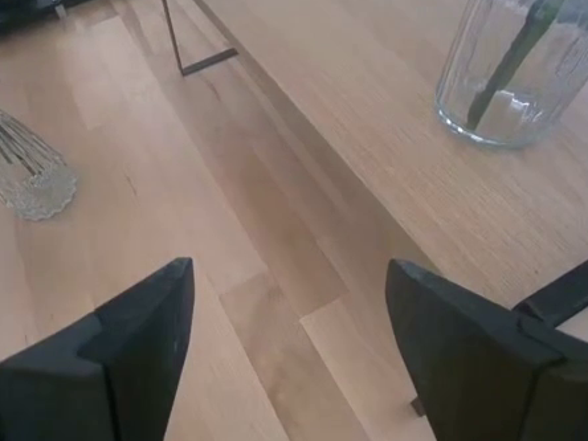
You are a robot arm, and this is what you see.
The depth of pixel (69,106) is 0.453 meters.
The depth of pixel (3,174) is 0.372 meters.
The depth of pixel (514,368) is 0.065 meters.
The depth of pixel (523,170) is 0.223 meters.
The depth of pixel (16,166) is 0.392 meters.
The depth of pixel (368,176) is 0.221 meters.
